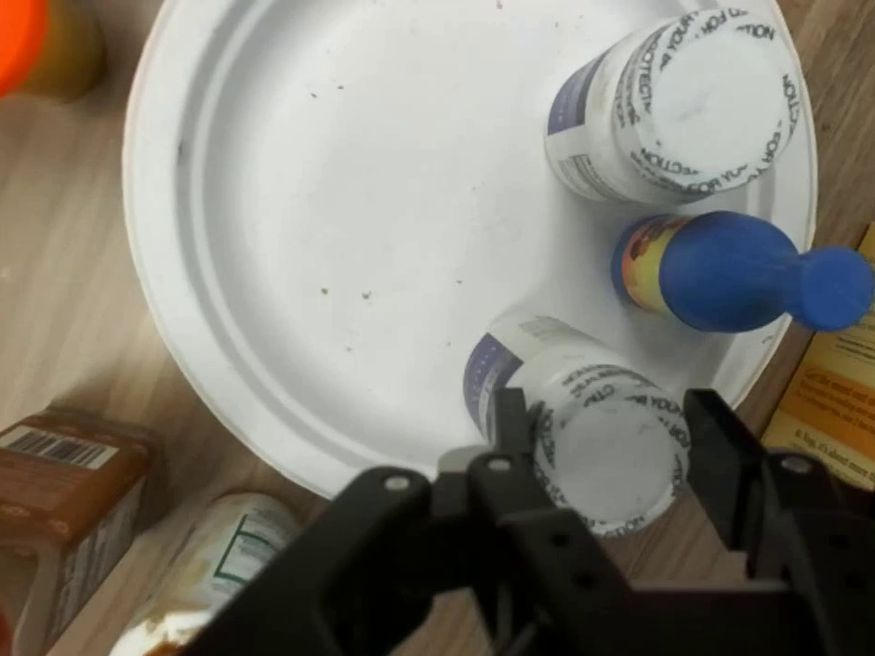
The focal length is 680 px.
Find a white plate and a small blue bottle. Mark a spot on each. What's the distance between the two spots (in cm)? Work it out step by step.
White plate: pixel (354, 215), depth ≈ 22.8 cm
Small blue bottle: pixel (709, 268), depth ≈ 17.0 cm
Gap across the image ≈ 10.2 cm
Depth gap = 22.8 - 17.0 = 5.8 cm
Straight-line distance = sqrt(gap across the image^2 + depth gap^2) = sqrt(10.2^2 + 5.8^2) = 11.7 cm
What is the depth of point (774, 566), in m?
0.11
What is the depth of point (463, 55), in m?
0.22
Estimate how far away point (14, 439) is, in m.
0.20
